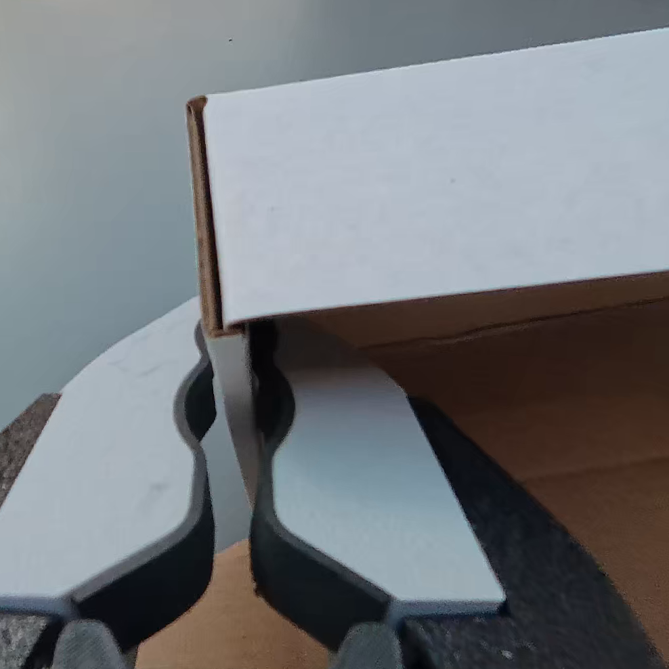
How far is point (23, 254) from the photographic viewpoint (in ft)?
0.67

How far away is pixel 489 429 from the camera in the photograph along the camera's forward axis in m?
0.18

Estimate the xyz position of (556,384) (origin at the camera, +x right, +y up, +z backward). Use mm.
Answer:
(67, -16, -189)

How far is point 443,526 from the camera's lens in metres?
0.07

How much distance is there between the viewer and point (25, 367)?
7.04 inches

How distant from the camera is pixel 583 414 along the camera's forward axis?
18.4 cm

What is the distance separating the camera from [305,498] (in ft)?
0.24

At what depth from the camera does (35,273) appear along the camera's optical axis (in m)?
0.20

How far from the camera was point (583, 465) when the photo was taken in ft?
0.58

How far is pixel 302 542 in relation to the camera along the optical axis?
0.07 m

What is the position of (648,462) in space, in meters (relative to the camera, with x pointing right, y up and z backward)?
(0.087, -0.038, -0.178)
